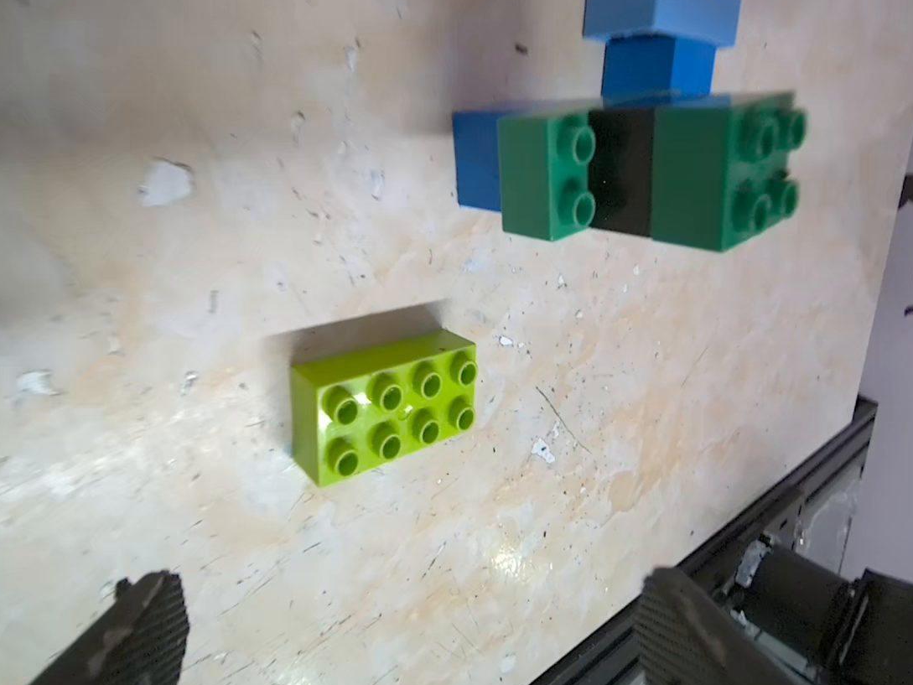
Which has more distance from the camera: the small dark green square brick at <546, 145> or the lime brick at <384, 400>? Answer in a sentence.
That would be the lime brick.
Let me know whether the small dark green square brick at <546, 145> exceeds 5 centimetres in width.
no
